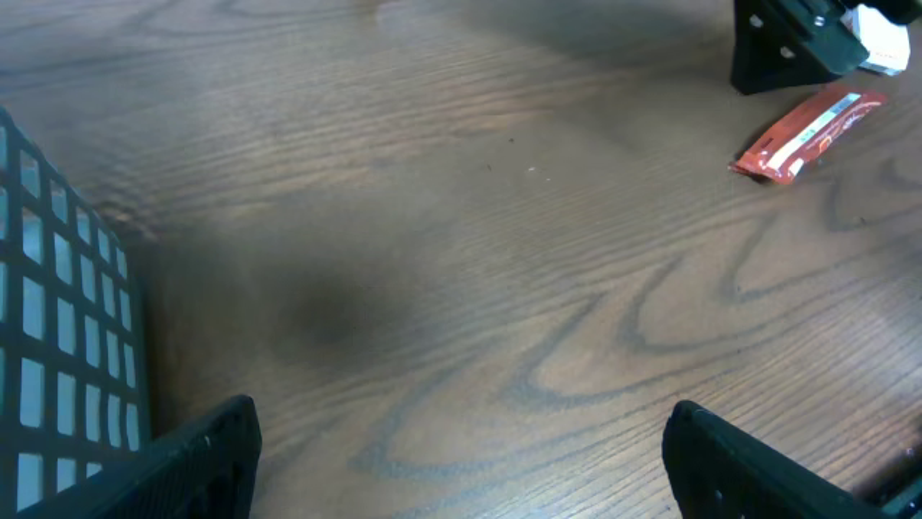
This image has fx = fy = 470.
what sideways move puts the gripper in line with the grey basket at (x=75, y=408) (cm)?
16.9 cm left.
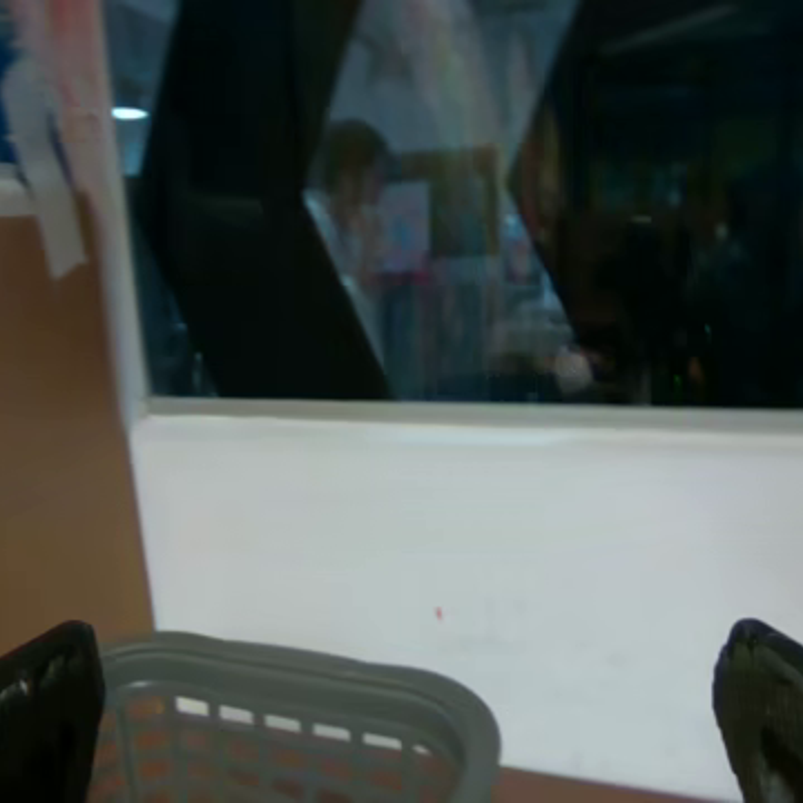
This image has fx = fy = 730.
what sideways move puts the gripper in line with the grey basket at (x=246, y=723) (cm)?
10.7 cm left.
